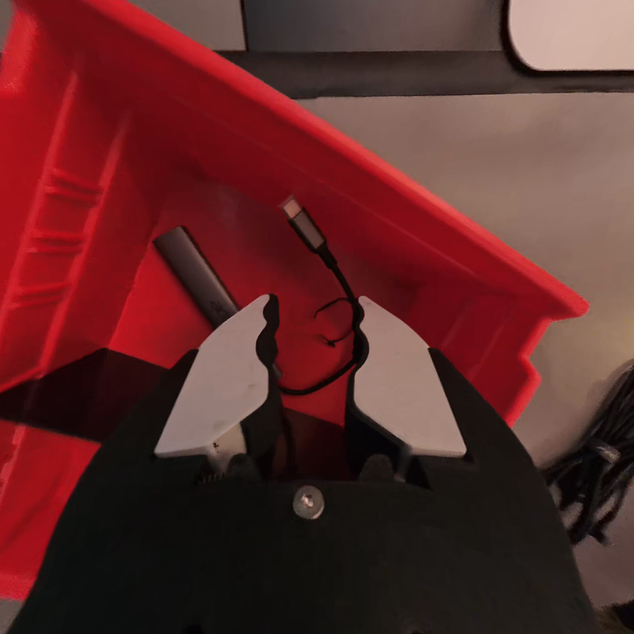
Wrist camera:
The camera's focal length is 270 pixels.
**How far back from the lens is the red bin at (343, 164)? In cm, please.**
The camera is 8.9 centimetres from the red bin at (343, 164).

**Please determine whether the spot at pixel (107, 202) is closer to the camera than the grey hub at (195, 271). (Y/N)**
Y

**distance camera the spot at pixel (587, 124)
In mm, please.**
About 196 millimetres.

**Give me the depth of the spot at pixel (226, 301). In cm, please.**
I'd say 17.6 centimetres.

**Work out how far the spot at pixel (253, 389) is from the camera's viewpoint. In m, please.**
Close to 0.078 metres.

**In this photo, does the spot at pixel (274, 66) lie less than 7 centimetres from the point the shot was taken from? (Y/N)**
N

